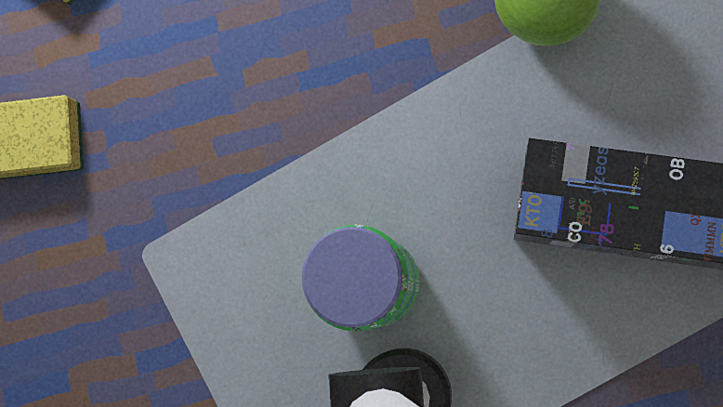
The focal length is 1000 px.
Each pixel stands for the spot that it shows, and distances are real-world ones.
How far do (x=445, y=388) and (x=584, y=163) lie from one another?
0.653 feet

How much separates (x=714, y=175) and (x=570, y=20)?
0.155m

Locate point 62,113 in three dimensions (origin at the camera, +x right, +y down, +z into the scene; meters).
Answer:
(-0.246, -0.074, 0.829)

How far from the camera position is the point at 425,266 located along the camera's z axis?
2.638ft

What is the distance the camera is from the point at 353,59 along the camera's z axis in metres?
0.831

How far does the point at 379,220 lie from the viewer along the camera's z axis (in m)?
0.812

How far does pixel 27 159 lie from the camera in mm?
828

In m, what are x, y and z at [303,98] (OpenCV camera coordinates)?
(-0.048, -0.088, 0.833)

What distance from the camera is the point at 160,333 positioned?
829mm

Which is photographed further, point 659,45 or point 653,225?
point 659,45

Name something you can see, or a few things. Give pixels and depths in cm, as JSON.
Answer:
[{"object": "box", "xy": [657, 207], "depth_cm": 71.7}, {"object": "sponge", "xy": [22, 138], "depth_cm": 83.1}, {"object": "jar", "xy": [360, 279], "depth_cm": 67.2}]

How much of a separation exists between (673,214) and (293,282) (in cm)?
30.2

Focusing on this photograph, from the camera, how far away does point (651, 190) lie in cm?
71.9

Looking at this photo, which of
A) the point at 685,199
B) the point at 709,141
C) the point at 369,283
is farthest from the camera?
the point at 709,141

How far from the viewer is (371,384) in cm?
58.4

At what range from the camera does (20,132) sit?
0.832 m

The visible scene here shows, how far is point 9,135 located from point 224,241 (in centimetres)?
19.8

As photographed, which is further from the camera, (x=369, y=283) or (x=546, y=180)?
(x=546, y=180)
